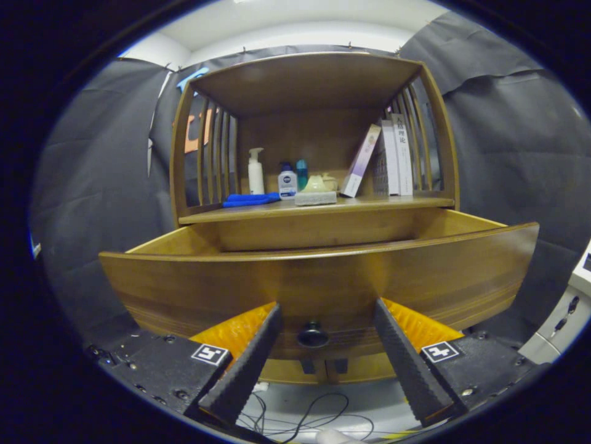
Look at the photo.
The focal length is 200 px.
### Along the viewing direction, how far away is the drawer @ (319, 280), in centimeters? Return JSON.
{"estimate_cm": 12.9}

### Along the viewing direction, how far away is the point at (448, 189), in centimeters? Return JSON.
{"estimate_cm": 28.1}

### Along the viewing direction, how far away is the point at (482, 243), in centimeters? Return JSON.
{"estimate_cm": 10.9}

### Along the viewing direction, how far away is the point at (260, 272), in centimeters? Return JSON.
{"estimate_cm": 13.2}

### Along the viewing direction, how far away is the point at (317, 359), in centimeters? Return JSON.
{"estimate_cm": 14.6}

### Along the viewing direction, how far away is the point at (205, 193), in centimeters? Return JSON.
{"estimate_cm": 45.8}

